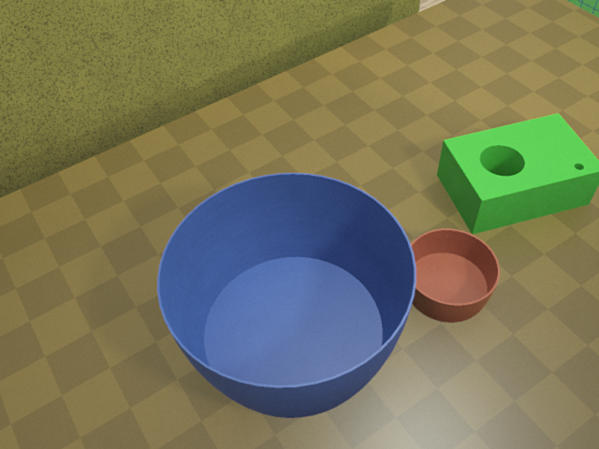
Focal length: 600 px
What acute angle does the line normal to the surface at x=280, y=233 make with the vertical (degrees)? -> Roughly 76°
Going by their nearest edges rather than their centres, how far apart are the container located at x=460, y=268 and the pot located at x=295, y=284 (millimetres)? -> Roughly 17 mm
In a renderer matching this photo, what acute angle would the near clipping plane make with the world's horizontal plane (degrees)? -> Roughly 39°
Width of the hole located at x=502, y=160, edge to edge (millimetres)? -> Roughly 43 mm
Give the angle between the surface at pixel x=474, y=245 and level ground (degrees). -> Roughly 87°
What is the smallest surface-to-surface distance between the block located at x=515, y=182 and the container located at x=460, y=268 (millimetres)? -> Roughly 29 mm
